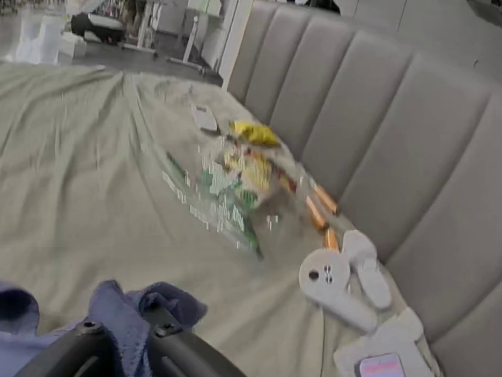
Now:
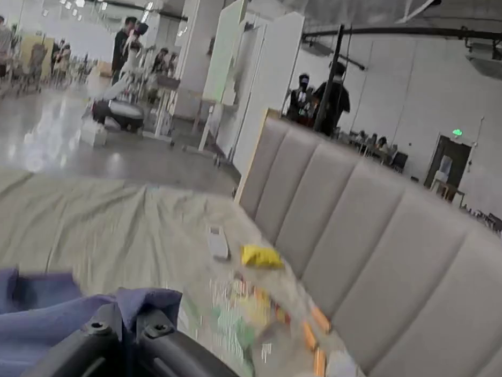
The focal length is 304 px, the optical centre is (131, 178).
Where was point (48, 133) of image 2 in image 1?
[27, 53]
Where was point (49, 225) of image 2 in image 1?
[14, 101]
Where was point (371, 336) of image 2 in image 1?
[385, 223]
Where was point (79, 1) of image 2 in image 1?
out of view
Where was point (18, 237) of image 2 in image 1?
out of view
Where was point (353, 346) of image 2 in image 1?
[365, 230]
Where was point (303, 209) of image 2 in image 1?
[298, 84]
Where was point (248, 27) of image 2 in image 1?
out of view
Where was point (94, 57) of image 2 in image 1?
out of view
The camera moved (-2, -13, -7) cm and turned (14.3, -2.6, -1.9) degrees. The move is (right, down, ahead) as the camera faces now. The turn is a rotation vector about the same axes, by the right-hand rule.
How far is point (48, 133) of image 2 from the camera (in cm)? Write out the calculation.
In image 1: (27, 53)
Lens distortion: too large to triangulate
Estimated depth ~ 339.1 cm
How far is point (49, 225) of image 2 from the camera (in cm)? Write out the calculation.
In image 1: (14, 101)
Lens distortion: too large to triangulate
Estimated depth ~ 72.1 cm
